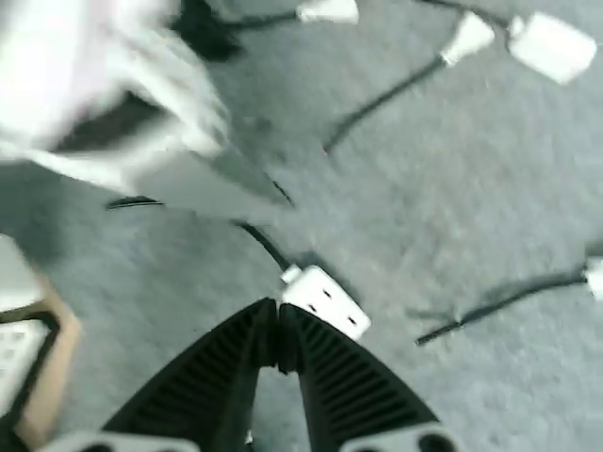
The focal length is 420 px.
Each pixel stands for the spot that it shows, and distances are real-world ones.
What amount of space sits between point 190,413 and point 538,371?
256 mm

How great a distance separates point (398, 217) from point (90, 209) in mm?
190

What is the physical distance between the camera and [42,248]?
0.250 meters

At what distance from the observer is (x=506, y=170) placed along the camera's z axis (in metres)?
0.293

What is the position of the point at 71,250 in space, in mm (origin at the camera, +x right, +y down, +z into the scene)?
(-142, 14, 251)

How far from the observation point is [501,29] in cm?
31.5

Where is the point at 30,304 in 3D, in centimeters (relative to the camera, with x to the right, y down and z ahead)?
(-16.1, 4.5, 24.3)

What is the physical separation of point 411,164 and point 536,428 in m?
0.183

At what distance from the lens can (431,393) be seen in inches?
10.22

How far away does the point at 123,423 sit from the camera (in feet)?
0.259

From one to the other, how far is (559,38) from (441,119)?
9.9 cm

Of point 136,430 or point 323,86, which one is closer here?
point 136,430

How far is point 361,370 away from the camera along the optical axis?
0.097m

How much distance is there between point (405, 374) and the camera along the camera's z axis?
0.260 m

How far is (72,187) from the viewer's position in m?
0.258

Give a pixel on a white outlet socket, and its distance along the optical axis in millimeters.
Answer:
[325,302], 244 millimeters

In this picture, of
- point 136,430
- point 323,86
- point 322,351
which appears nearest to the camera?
point 136,430

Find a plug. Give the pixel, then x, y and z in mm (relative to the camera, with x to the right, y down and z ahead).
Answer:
[468, 36], at (108, -132, 295)

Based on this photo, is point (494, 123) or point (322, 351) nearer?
point (322, 351)
